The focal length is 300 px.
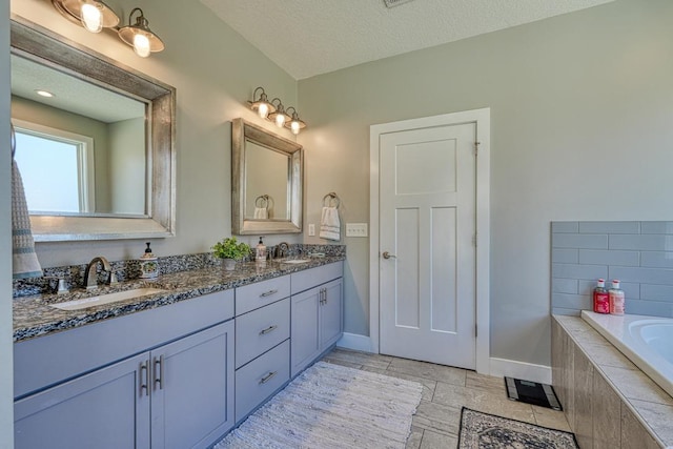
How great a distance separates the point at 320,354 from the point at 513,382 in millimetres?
1452

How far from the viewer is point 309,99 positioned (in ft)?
9.82

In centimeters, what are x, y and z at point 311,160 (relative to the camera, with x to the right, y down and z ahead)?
(-25, -64, 296)

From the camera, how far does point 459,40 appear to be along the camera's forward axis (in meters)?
2.41

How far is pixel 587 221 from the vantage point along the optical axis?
6.73 feet

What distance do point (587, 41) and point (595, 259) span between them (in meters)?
1.50

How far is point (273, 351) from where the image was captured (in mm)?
1889

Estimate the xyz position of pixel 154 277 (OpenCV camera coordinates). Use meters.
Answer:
(-0.99, 0.29, 1.62)

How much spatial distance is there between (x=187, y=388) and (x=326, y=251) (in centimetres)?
172

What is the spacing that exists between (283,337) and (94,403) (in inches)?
42.8

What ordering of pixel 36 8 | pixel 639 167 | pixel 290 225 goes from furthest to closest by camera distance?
1. pixel 290 225
2. pixel 639 167
3. pixel 36 8

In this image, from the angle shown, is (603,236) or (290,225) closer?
(603,236)

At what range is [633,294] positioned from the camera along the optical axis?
1938mm

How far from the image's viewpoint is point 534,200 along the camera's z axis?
219cm

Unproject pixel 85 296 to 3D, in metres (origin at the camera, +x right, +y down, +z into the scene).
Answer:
(-1.08, 0.31, 1.29)

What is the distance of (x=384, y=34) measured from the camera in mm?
2340

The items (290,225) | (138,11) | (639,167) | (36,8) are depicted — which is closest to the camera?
(36,8)

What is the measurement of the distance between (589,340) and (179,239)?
247cm

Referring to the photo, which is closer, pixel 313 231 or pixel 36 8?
pixel 36 8

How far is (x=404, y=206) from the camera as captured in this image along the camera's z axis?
102 inches

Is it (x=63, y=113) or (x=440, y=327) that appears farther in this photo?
(x=440, y=327)

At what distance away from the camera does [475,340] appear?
2.34 meters

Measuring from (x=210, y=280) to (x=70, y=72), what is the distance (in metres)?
1.17
